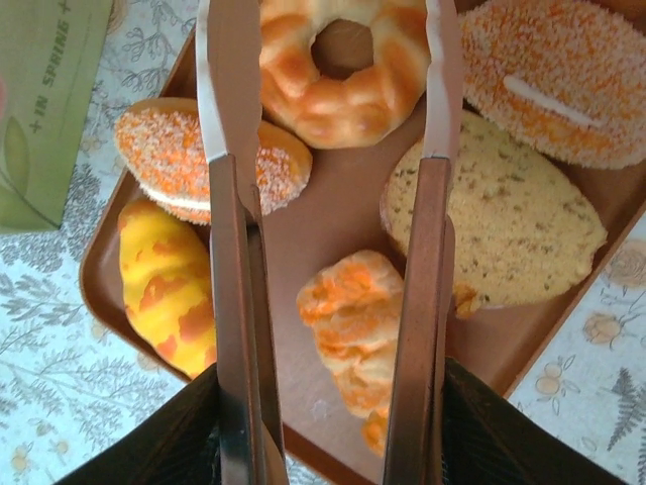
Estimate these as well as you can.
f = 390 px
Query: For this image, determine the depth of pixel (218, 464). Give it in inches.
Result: 3.1 inches
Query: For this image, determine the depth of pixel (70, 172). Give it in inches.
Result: 10.4 inches
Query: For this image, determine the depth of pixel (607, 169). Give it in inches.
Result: 8.2 inches
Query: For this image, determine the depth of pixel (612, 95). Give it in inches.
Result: 6.4 inches
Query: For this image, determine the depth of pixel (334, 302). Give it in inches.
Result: 7.9 inches
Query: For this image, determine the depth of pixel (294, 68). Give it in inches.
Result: 8.4 inches
